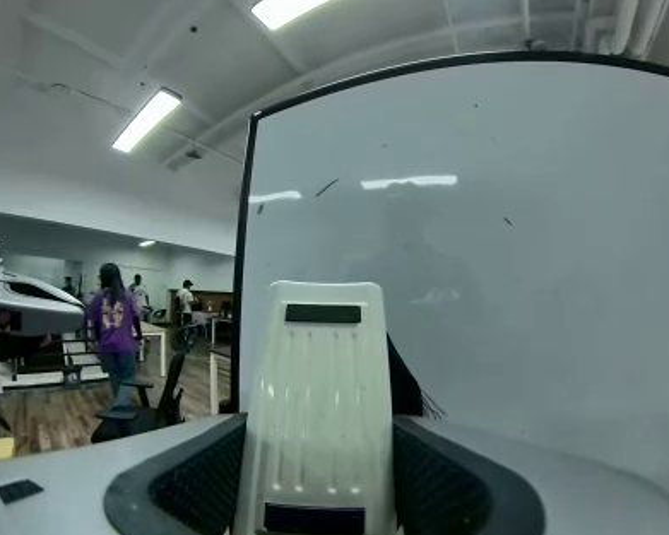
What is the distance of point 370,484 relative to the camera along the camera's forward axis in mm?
71

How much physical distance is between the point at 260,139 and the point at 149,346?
17.624 feet

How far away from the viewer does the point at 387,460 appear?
0.076 meters

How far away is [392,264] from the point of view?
34.2 cm

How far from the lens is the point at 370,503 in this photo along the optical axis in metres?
0.067

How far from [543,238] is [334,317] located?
306mm

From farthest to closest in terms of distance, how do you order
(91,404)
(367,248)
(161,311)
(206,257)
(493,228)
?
(206,257) → (161,311) → (91,404) → (367,248) → (493,228)

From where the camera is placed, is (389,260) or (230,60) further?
(230,60)

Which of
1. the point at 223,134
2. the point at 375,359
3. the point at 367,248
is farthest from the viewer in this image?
the point at 223,134

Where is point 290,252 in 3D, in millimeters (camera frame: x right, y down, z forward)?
(-71, -25, 412)

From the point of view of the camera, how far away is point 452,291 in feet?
1.005

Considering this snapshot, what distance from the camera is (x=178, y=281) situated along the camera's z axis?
522.1 cm

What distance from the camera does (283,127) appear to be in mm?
457

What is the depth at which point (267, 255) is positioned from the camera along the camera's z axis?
0.431m

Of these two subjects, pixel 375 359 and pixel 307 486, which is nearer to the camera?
pixel 307 486

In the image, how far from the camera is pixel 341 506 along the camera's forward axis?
2.60 inches

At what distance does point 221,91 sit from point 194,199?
2.366 metres

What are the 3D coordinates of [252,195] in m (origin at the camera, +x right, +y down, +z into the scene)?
(-0.152, -0.137, 0.465)

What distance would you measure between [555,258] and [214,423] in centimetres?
36.2

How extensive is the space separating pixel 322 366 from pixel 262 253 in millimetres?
368

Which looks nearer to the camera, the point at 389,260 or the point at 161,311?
the point at 389,260

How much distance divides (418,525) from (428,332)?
0.885ft

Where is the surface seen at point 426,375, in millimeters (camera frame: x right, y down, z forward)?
(119, 134, 303)
